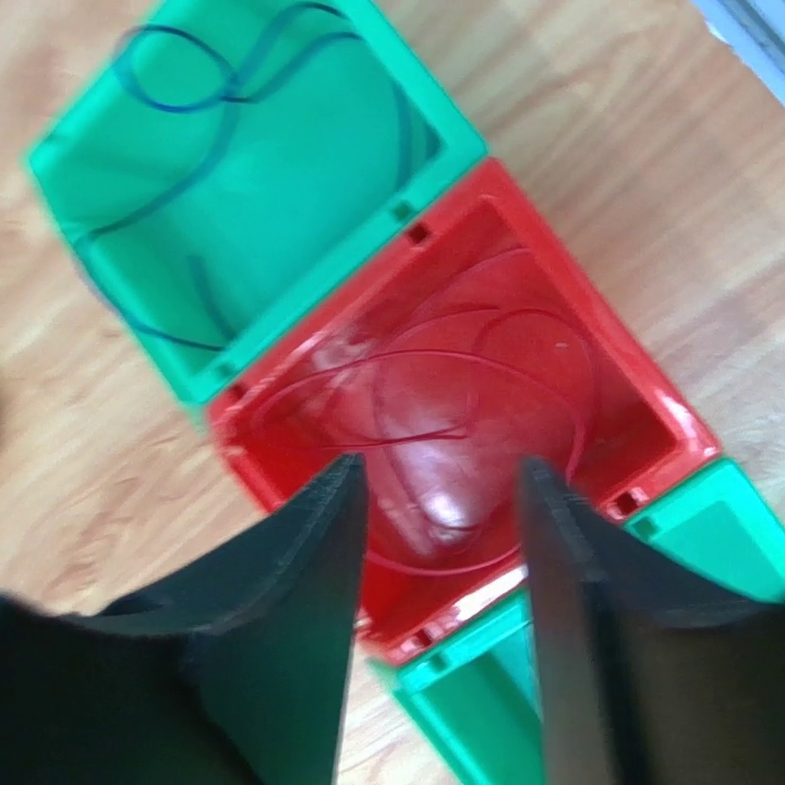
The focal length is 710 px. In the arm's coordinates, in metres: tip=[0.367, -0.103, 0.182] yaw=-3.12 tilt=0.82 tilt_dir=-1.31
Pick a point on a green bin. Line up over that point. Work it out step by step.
Green bin: pixel (317, 143)
Where the gripper would land: (536, 394)
Offset right in the picture ≈ -0.099 m
Offset up in the picture ≈ 0.113 m
Picture right, in the arm's axes = (cos(yaw), sin(yaw)) = (cos(-3.12), sin(-3.12)) = (-1.000, -0.022)
Picture up, in the arm's axes = (-sin(yaw), cos(yaw)) = (0.022, -1.000)
Move = offset right * picture right + offset up * picture up = -0.099 * (-1.000, -0.022) + 0.113 * (0.022, -1.000) = (0.101, -0.111) m
Goal = tip + move = (0.367, -0.103) + (0.101, -0.111) = (0.468, -0.214) m
Distance to move = sqrt(0.101^2 + (-0.111)^2) = 0.150 m
Lined up before moving (within 0.02 m)? 0.150 >= 0.02, so no
